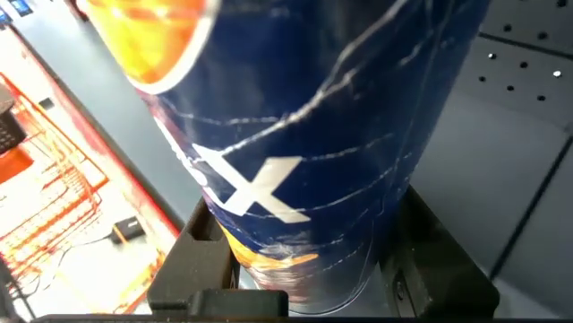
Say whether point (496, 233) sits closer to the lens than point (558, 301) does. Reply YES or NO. NO.
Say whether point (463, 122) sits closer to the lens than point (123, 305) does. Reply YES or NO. YES.
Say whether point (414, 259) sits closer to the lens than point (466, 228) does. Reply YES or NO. YES.
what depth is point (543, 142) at Approximately 27cm.
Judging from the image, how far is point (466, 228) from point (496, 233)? Approximately 2cm.
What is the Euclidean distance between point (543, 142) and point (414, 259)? Approximately 28cm.
